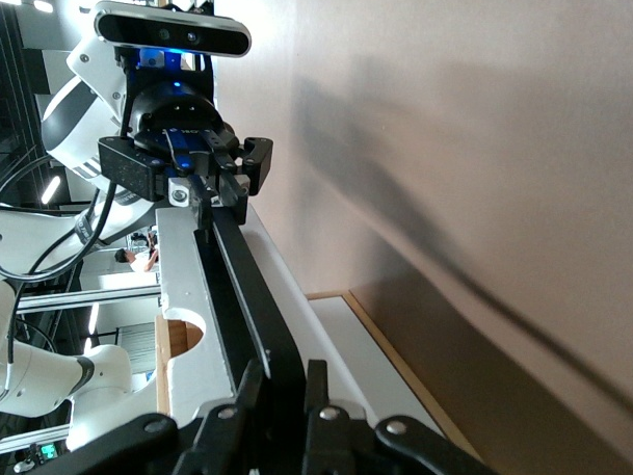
**Question:** how far away is pixel (391, 81) from the camera in this shot
[cm] Tell me briefly.
**Answer:** Estimated at 33.5 centimetres.

**Question:** Which of pixel (386, 45) and pixel (624, 453) is at the front, depth-wise? Tell me briefly.
**Answer:** Pixel (624, 453), by the look of it.

**Question:** Tell me the distance from the viewpoint to pixel (559, 354). [cm] Tell me briefly.
**Answer:** Its depth is about 21.0 centimetres.

**Question:** I'd like the distance from the camera to pixel (213, 272). [cm] Tell me briefly.
**Answer:** It's about 21.5 centimetres away.

**Question:** How far does pixel (253, 283) lie from the point of view of this shot in cm? Tell me briefly.
**Answer:** That's 17.9 centimetres.

**Question:** Compute the depth of pixel (404, 351) in camera coordinates. [cm] Tell me briefly.
**Answer:** Looks like 35.9 centimetres.

**Question:** Can you measure pixel (624, 453) to pixel (213, 272) in cm? Tell me briefly.
**Answer:** Best guess: 21.4 centimetres.

